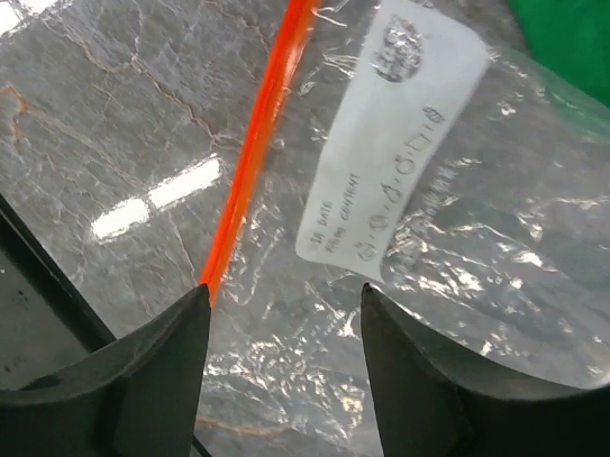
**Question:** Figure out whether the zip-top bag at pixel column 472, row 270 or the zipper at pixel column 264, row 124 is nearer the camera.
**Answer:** zipper

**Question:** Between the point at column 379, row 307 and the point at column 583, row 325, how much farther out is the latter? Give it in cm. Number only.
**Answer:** 16.2

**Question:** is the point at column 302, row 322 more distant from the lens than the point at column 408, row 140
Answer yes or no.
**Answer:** Yes

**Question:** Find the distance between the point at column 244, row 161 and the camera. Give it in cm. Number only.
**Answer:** 21.6

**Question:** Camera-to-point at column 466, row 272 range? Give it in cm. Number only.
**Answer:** 26.5

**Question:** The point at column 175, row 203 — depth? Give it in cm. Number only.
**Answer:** 23.6

